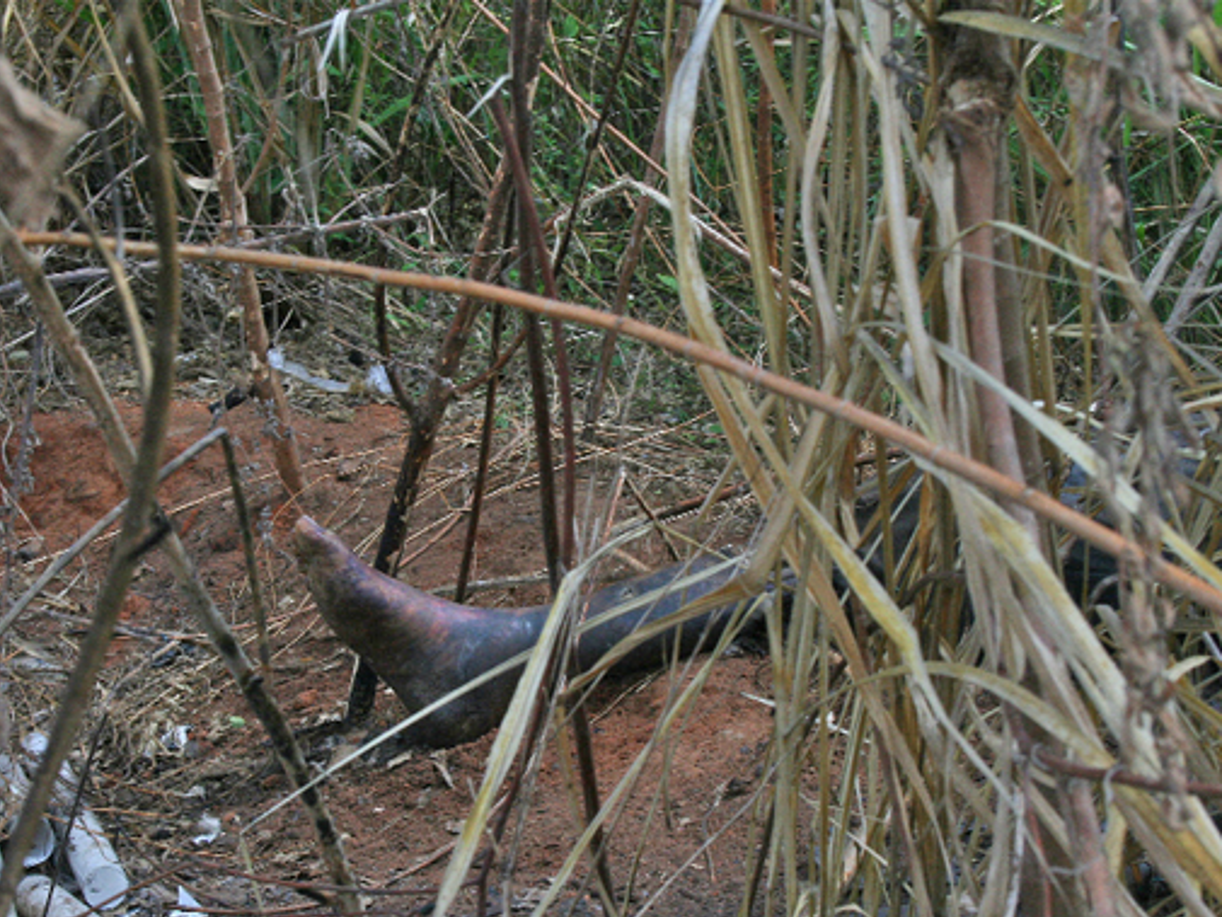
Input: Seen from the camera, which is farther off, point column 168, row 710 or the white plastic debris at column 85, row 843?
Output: point column 168, row 710
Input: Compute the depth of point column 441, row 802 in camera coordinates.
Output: 171cm
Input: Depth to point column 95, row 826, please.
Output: 169cm
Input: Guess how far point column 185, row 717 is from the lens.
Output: 194cm
